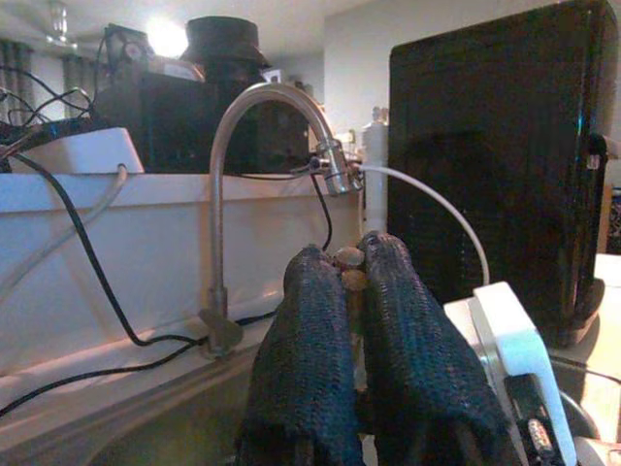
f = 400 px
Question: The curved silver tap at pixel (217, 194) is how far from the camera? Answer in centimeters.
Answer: Approx. 48.6 centimeters.

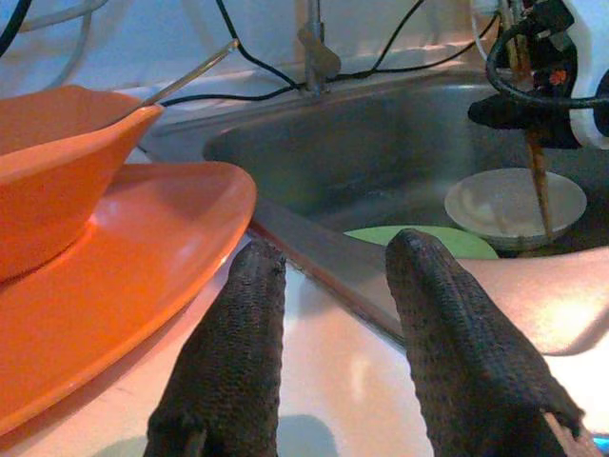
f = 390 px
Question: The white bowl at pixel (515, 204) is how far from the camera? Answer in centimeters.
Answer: Approx. 50.0 centimeters.

